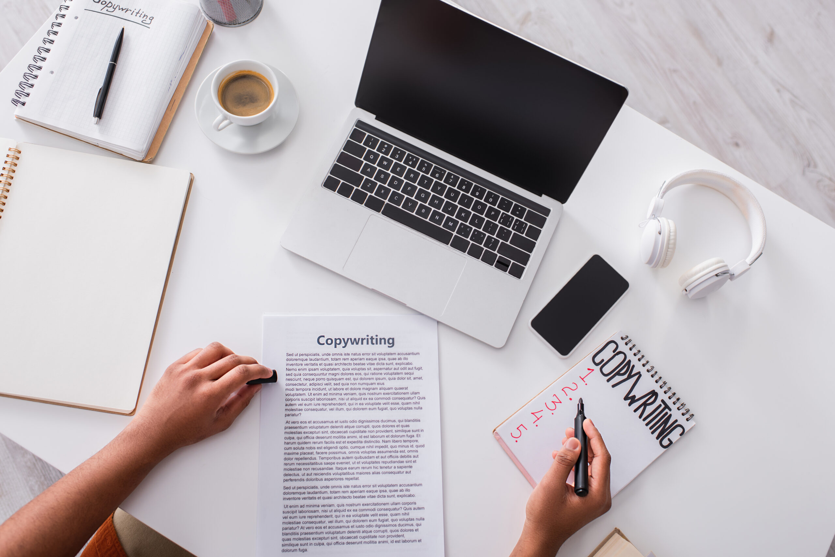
Is the headphone headband's width bigger than 7 inches? True or false? -> False.
What's the minimum gripper opening that fits around the white saucer in inches? Round it. Tell me briefly. -> About 5 inches, judging by the image.
Grasp planning: width of the spiral notebook near x=611, y=408 in inches? Round it. Tell me briefly. -> About 7 inches, judging by the image.
How long is the laptop keyboard from one end to the other in inches? Round it. Tell me briefly. -> About 11 inches, I think.
the white headphones, width
Use inches. Round it. Tell me briefly. -> It measures about 6 inches.
